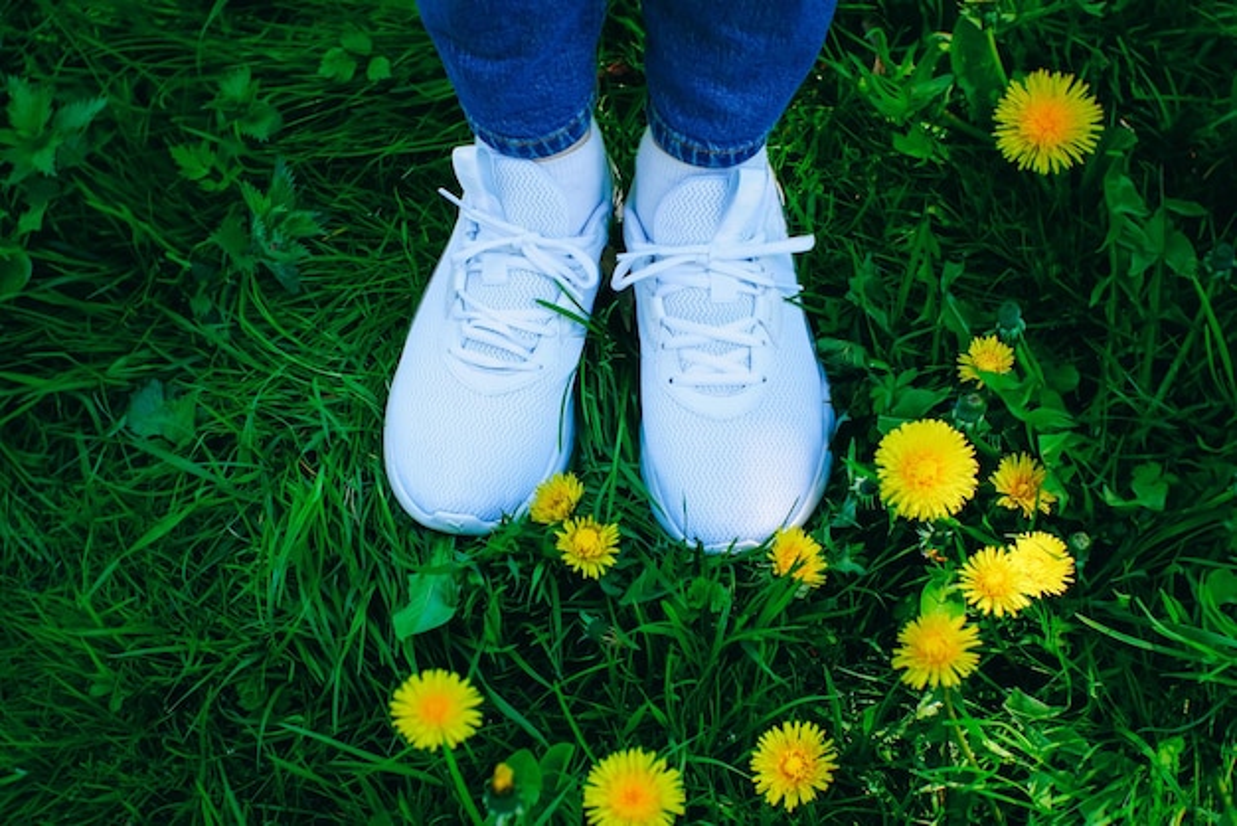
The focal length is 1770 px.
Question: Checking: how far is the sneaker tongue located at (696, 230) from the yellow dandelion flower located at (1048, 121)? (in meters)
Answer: That's roughly 0.177 m.

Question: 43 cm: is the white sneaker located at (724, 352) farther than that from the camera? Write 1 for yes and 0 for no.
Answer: 1

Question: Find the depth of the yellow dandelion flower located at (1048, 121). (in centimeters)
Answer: The yellow dandelion flower located at (1048, 121) sits about 85.5 cm away.

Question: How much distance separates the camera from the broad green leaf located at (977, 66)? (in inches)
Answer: I'd estimate 36.1 in.

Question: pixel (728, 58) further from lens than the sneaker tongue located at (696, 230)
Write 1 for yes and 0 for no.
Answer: 0

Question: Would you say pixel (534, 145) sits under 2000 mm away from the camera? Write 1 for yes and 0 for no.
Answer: 1

